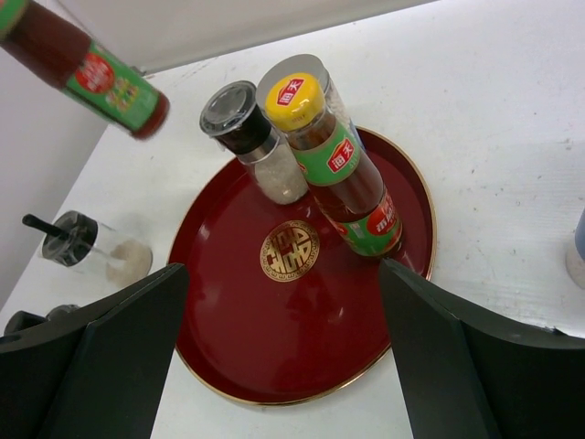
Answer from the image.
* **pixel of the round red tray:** (265, 352)
